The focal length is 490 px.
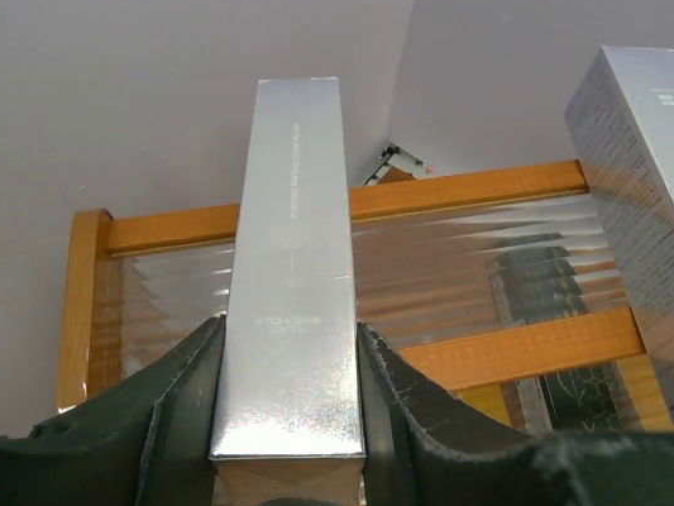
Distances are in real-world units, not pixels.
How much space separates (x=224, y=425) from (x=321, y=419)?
2.3 centimetres

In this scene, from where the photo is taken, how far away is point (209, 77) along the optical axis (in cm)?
32.6

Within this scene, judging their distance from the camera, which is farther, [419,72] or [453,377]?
[419,72]

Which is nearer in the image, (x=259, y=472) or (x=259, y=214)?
(x=259, y=472)

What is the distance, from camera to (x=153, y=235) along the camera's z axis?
21.3 centimetres

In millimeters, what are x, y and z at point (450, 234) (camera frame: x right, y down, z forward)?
(54, -9, 235)

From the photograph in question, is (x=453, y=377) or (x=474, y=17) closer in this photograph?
(x=453, y=377)

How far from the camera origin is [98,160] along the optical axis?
28.5cm

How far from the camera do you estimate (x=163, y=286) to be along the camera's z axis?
0.208 meters

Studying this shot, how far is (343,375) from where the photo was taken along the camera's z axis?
0.413ft

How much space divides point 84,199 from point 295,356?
0.226m

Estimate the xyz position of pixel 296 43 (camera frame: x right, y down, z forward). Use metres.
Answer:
(-0.032, -0.166, 0.388)

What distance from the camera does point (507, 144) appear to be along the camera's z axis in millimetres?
576

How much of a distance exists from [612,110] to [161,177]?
27.4 centimetres

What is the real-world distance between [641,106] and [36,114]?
28.2 cm

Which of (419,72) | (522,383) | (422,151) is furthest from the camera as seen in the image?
(422,151)

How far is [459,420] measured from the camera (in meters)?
0.076

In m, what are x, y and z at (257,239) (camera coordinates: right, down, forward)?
(-0.025, -0.004, 0.152)

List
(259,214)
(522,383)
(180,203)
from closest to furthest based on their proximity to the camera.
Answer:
1. (259,214)
2. (522,383)
3. (180,203)

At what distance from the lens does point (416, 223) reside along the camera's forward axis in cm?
23.6

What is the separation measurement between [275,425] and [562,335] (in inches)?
5.35

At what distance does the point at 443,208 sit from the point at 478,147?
397 mm

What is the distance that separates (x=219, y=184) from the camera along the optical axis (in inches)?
15.95
